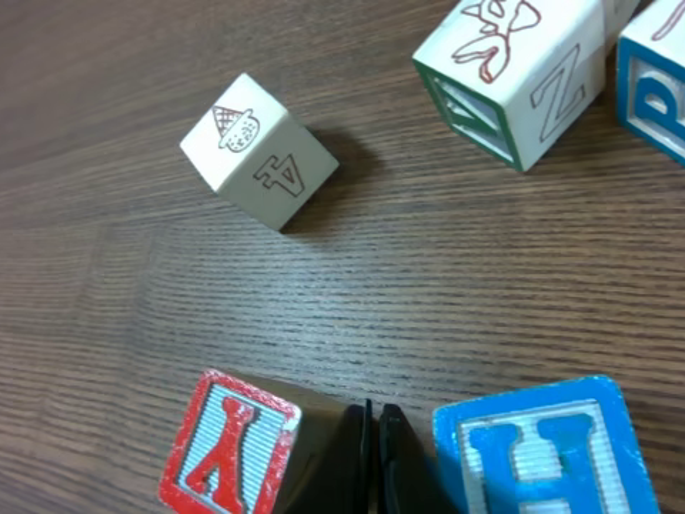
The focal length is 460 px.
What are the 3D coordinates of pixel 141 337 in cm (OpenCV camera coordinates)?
(-7.1, 2.9, 16.9)

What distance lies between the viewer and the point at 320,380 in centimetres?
12.7

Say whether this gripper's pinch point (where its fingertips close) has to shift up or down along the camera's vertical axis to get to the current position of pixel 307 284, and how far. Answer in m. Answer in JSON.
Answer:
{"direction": "up", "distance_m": 0.026}

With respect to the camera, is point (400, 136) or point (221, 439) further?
point (400, 136)

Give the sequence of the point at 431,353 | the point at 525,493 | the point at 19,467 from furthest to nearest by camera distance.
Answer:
the point at 19,467 → the point at 431,353 → the point at 525,493

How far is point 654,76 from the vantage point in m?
0.09

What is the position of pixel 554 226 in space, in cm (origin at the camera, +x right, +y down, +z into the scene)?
(5.1, -0.7, 10.8)

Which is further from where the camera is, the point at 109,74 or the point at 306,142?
the point at 109,74

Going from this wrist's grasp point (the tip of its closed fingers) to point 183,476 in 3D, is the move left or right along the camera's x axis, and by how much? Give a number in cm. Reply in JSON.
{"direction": "left", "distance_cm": 4.0}

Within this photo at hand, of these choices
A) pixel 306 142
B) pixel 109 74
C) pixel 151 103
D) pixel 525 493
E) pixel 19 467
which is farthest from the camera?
pixel 109 74

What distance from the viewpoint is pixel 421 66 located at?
10.9cm

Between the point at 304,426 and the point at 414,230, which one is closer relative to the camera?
the point at 304,426

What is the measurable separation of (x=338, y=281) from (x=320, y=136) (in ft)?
0.18

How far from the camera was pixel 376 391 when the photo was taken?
0.12 m

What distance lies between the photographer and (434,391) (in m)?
0.11

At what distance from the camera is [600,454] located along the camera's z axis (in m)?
0.06

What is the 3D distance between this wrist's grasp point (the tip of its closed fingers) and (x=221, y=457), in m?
0.03

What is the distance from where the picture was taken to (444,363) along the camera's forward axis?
11.1 centimetres

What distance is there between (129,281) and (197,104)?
0.262ft

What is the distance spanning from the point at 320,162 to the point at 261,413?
0.08 m

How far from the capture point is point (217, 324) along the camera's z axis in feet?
0.50

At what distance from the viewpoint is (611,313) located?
0.314ft

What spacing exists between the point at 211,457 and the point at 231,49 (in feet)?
0.56

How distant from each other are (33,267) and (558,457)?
0.24 m

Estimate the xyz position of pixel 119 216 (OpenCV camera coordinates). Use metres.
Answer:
(-0.094, -0.017, 0.203)

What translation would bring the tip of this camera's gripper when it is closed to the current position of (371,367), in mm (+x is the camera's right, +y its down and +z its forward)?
(2, -6, 25)

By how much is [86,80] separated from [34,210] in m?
0.08
